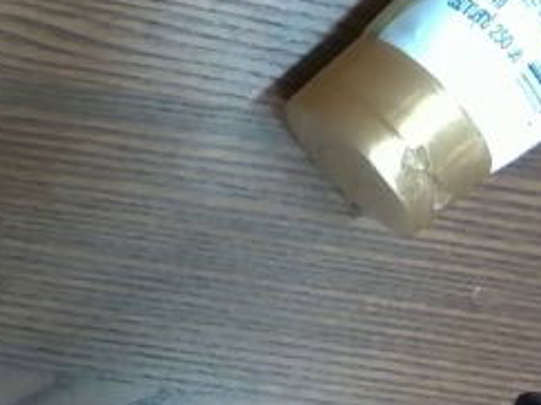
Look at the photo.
<question>Quick one: depth of point x=495, y=399 in inches?</question>
<answer>10.0</answer>
<question>How do point x=530, y=212 and point x=337, y=99 compare, which is closer to the camera?</question>
<answer>point x=337, y=99</answer>
<question>At what distance from the camera does point x=237, y=132 appear in inches?</question>
<answer>8.7</answer>
